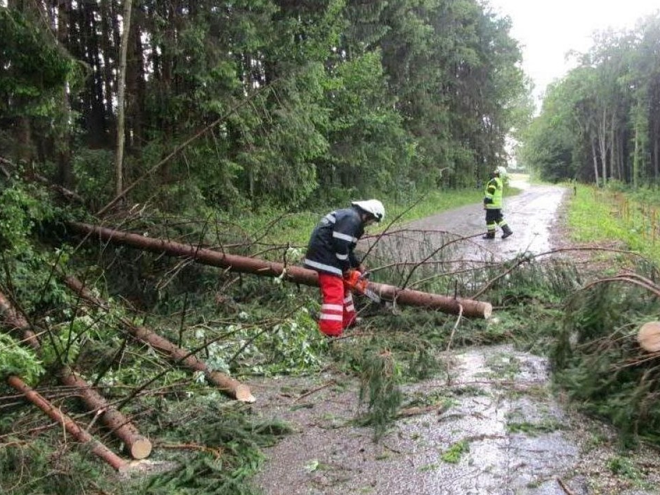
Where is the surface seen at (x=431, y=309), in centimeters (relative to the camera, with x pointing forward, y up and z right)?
(573, -66, 107)

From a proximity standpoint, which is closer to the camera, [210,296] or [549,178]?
[210,296]

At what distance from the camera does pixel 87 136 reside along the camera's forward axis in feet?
44.6

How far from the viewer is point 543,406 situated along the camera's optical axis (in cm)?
387

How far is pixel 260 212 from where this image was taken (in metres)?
12.2

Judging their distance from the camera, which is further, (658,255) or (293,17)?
(293,17)

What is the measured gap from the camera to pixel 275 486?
10.2ft

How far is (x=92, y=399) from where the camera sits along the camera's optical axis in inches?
153

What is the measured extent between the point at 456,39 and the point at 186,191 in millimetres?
21114

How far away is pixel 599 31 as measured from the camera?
43.5m

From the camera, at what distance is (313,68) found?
1168 cm

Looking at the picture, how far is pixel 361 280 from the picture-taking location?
5.75m

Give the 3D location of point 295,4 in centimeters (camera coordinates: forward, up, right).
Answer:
(1361, 606, -86)

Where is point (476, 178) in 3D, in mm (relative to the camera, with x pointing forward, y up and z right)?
(33077, 4237, 8954)

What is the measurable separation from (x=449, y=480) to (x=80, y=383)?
2.74 meters

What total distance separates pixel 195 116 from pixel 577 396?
29.3ft

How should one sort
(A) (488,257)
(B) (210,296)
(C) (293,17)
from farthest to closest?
(C) (293,17)
(A) (488,257)
(B) (210,296)

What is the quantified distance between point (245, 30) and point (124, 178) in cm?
364

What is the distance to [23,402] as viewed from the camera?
3.95m

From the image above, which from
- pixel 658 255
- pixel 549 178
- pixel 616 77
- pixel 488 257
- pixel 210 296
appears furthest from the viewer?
pixel 549 178

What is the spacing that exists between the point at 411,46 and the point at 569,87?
3421 cm

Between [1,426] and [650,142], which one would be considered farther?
[650,142]

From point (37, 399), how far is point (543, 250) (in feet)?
26.5
